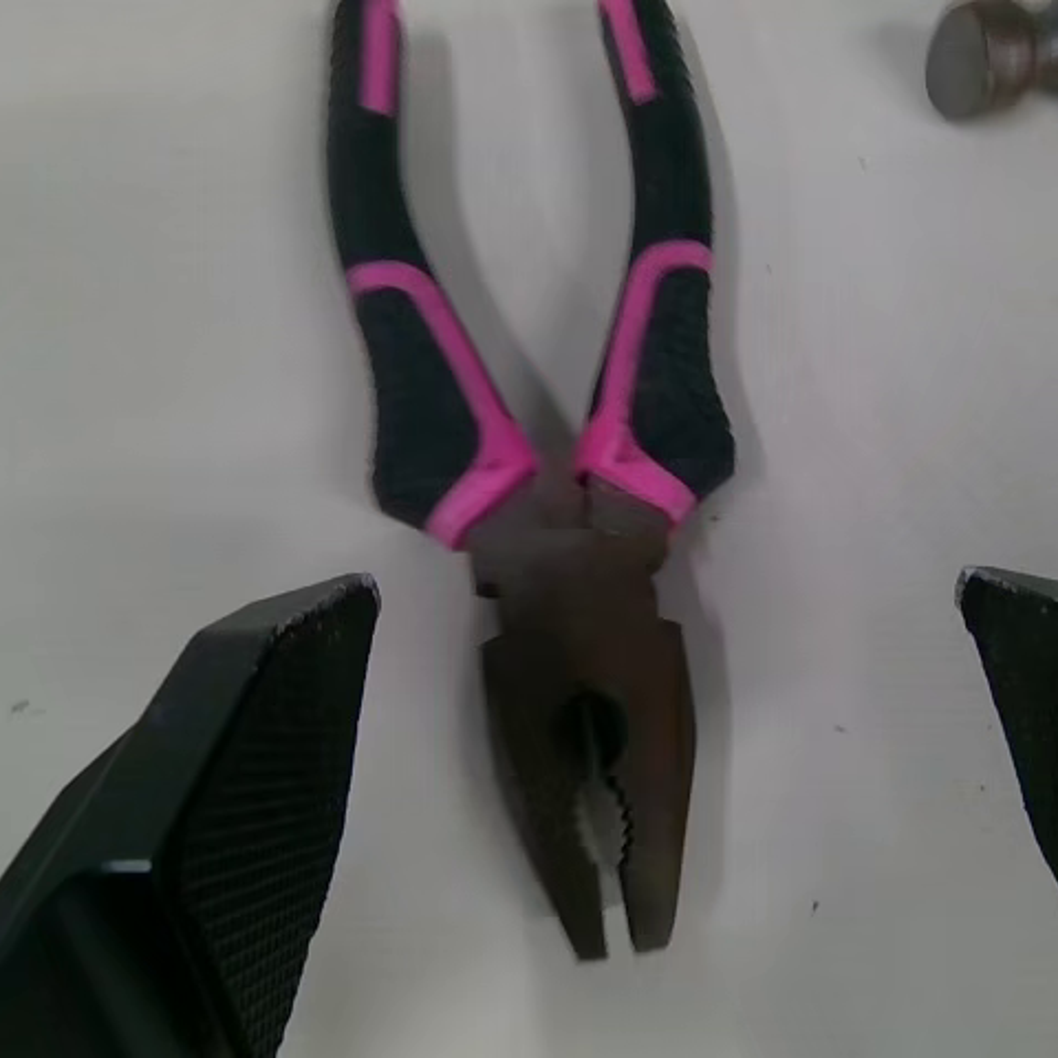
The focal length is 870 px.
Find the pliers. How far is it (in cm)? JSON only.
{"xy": [589, 710], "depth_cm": 11.6}
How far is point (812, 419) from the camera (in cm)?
14.0
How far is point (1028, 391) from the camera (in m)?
0.147
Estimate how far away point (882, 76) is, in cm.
16.6
